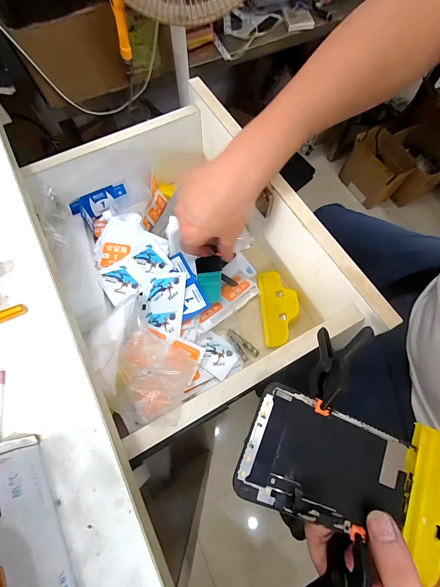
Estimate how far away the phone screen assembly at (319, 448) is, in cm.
17.9
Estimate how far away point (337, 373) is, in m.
0.18
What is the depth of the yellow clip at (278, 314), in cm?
34.6
